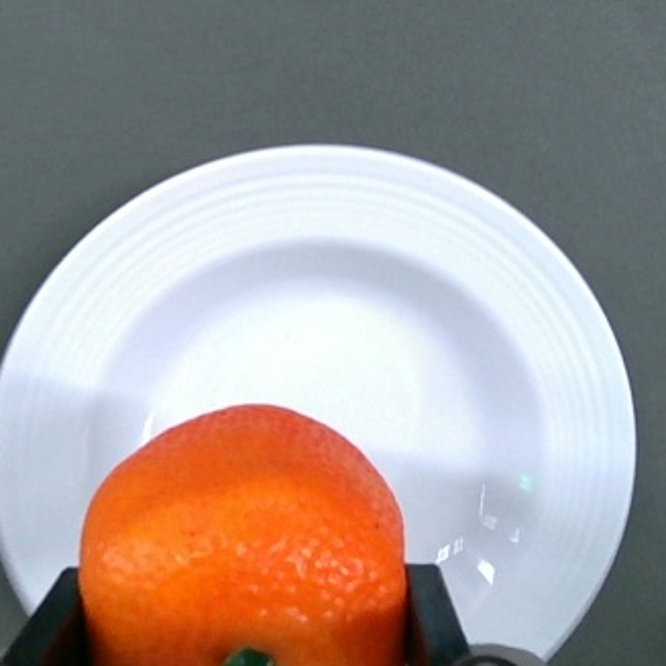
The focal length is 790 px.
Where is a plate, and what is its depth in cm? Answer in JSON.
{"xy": [359, 288], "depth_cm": 26.9}
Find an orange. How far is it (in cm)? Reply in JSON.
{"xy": [245, 542], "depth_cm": 13.5}
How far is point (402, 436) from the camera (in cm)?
28.5
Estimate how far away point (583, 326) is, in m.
0.257
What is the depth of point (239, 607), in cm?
13.2
